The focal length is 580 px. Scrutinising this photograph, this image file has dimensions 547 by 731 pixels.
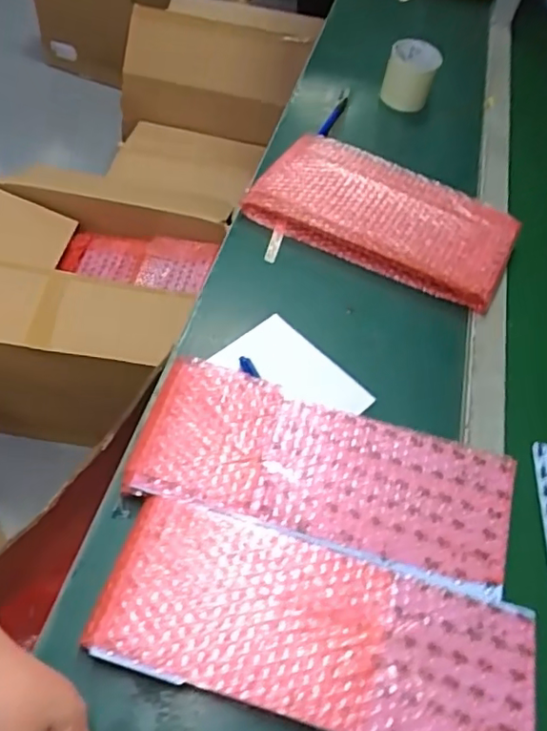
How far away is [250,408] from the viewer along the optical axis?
51.6cm

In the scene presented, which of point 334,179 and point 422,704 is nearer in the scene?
point 422,704

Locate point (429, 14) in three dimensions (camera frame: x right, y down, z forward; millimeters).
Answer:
(296, -666, 1106)

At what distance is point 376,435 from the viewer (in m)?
0.513

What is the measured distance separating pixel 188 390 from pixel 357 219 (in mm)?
321

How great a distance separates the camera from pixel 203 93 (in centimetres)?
155.1

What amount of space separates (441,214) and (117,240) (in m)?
0.828

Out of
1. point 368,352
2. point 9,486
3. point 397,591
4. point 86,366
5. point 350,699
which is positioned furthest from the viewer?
point 9,486

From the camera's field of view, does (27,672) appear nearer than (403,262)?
Yes

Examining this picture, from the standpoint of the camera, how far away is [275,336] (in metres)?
0.615

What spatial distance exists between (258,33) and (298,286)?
1.035 meters

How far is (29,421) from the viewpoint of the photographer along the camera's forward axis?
126.3 cm

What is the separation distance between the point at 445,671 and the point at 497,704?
0.134 feet

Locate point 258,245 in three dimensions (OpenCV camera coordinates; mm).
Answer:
(-18, -143, 694)

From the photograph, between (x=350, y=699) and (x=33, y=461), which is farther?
(x=33, y=461)

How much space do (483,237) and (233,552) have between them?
47.8cm

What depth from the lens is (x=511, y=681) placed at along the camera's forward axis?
42.3cm

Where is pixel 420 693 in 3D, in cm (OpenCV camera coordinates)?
(10.4, 23.1, 41.1)

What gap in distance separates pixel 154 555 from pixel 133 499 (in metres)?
0.071

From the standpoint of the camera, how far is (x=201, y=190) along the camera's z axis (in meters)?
1.458

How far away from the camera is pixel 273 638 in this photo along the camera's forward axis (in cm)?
41.8

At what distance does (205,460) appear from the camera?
0.492m

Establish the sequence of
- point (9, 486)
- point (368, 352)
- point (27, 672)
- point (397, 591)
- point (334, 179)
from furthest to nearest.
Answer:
point (9, 486) → point (334, 179) → point (368, 352) → point (397, 591) → point (27, 672)
